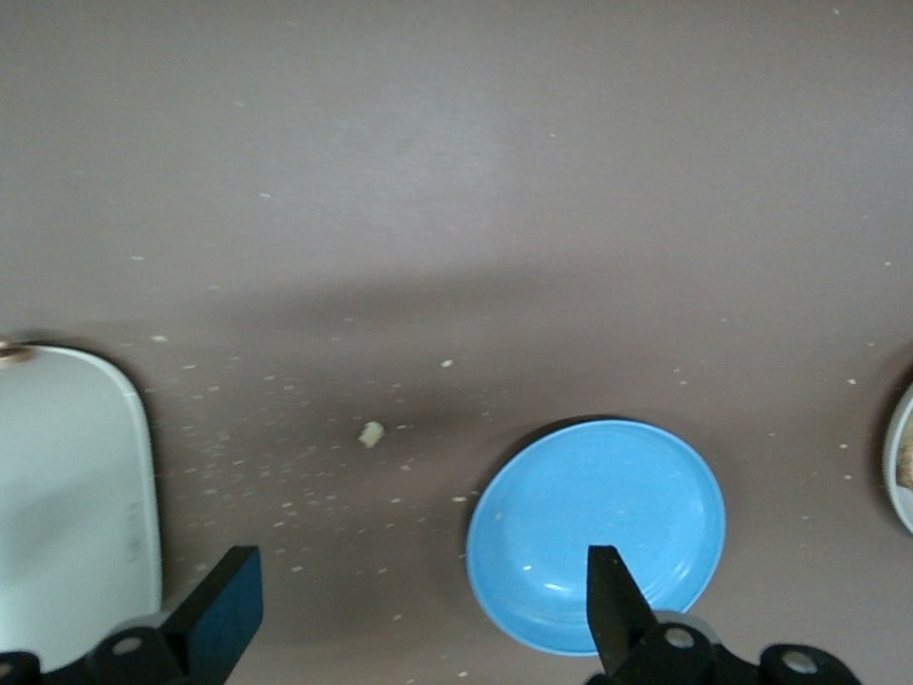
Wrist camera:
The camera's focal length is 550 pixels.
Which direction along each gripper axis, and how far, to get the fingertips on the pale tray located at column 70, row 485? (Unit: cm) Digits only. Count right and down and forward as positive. -19.9, 2.3, 12.7
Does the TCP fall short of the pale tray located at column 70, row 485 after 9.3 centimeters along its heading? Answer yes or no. yes
